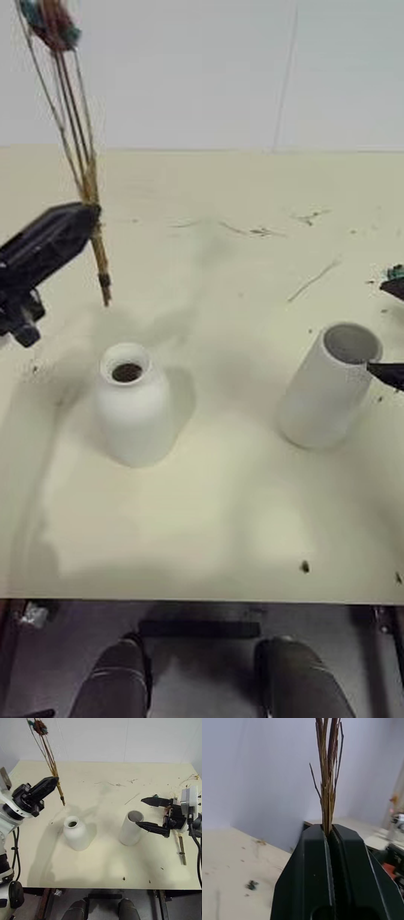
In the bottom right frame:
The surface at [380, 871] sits 6.8 centimetres from the camera.
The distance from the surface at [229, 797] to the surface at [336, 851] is 82.6 centimetres.
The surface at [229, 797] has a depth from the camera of 85.4 centimetres.
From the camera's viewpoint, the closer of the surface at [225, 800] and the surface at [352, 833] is the surface at [352, 833].
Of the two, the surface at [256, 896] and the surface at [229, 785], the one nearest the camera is the surface at [256, 896].
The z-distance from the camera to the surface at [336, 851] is 7.7 centimetres.
